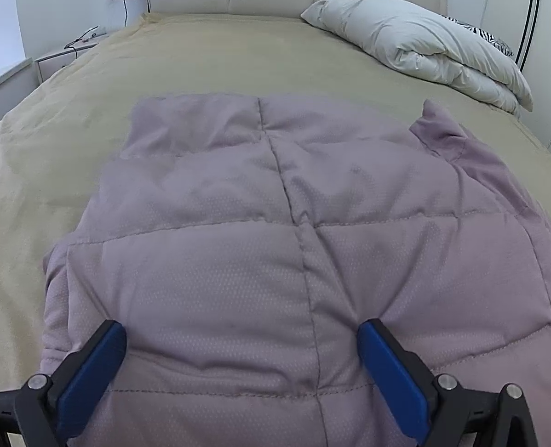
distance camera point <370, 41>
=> 781 mm
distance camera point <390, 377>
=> 80 mm
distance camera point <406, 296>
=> 117 mm
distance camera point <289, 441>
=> 81 mm
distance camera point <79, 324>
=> 95 mm
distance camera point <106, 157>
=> 261 mm
